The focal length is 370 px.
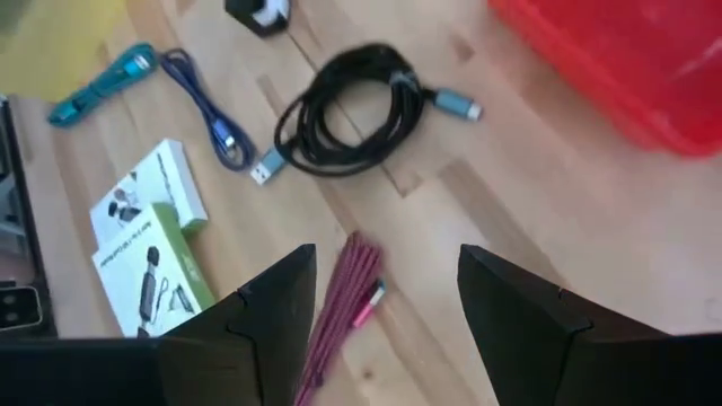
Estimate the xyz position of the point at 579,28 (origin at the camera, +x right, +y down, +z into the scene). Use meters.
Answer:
(0.118, -0.092, 0.195)

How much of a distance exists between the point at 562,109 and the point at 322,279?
17.3cm

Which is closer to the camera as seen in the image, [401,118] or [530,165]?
[530,165]

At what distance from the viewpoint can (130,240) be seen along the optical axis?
0.929 ft

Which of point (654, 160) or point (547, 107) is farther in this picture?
point (547, 107)

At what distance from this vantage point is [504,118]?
0.206 metres

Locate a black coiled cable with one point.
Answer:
(351, 107)

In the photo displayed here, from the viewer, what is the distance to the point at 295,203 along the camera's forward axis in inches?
10.23

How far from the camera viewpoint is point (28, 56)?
373 millimetres

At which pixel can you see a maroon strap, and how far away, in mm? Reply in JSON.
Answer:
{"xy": [343, 305], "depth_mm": 227}

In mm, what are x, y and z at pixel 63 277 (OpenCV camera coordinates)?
(-302, 80, 372)

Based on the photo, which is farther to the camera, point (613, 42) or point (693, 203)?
point (613, 42)

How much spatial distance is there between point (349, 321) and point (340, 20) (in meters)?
0.210

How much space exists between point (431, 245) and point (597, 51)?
0.135 m

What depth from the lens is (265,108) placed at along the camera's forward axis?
28.6 centimetres

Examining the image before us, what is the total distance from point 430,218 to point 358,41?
0.136 metres

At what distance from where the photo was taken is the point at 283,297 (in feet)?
0.246

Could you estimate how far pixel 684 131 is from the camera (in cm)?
17.0

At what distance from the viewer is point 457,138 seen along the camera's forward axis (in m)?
0.216
